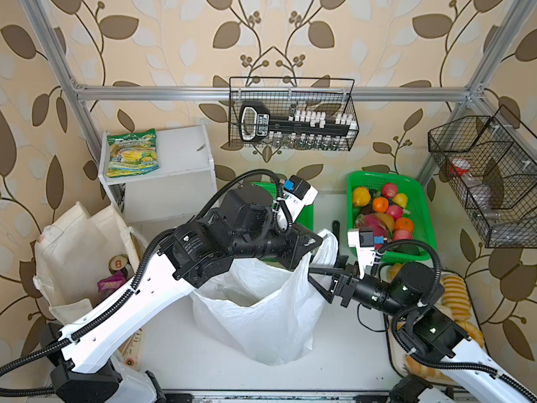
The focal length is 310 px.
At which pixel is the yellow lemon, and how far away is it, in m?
(361, 196), 1.096 m
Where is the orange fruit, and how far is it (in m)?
(380, 204), 1.106 m
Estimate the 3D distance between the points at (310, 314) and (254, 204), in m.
0.348
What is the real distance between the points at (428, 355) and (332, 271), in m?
0.203
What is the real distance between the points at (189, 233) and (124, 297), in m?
0.117
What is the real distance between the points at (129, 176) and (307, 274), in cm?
52.3
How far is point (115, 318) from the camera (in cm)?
40.2
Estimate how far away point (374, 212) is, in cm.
111.1
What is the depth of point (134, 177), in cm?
81.0
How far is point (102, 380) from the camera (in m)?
0.430
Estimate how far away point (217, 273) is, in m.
0.443
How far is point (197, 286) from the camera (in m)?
0.451
